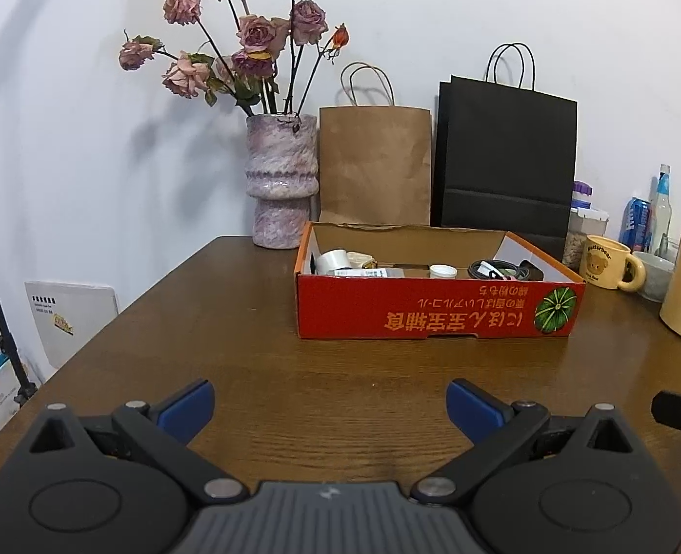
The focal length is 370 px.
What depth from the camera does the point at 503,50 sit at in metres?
0.571

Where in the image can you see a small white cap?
(443, 271)

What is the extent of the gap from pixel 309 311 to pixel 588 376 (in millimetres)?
292

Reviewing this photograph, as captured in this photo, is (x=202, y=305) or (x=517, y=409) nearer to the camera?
(x=517, y=409)

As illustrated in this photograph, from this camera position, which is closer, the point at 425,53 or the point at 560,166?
the point at 560,166

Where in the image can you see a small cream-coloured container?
(360, 260)

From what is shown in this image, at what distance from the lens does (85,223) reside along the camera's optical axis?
0.764 meters

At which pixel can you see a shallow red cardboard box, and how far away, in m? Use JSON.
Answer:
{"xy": [436, 308], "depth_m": 0.346}

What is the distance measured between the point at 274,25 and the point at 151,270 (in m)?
0.621

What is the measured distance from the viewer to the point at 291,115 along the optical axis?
0.546 m

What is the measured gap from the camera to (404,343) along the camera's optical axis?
35.6cm

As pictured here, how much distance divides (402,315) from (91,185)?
815 mm

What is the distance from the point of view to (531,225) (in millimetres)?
581

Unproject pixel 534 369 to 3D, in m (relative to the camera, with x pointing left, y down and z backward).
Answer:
(-0.189, 0.088, -0.311)

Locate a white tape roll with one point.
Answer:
(332,260)

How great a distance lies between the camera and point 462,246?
0.555 m

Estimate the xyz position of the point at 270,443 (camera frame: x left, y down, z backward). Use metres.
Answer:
(0.048, 0.113, -0.227)

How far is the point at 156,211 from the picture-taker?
74.3 centimetres

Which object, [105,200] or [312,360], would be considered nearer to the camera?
[312,360]

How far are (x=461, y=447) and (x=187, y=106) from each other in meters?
0.763

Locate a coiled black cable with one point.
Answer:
[494, 269]

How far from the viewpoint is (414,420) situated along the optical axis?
25.4cm
